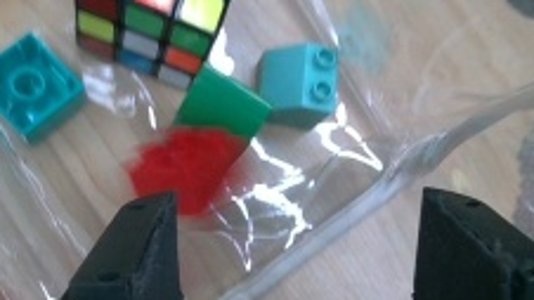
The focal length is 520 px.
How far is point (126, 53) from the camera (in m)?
0.22
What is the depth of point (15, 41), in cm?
20.5
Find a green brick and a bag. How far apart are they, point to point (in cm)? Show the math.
Green brick: at (223, 105), depth ≈ 21.5 cm
Bag: at (417, 157), depth ≈ 26.9 cm
Difference across the image ≈ 10.0 cm
Depth difference = 26.9 − 21.5 = 5.4 cm
Total distance = √(difference across the image² + depth difference²) = √(10.0² + 5.4²) = 11.4 cm
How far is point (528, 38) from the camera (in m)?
0.31
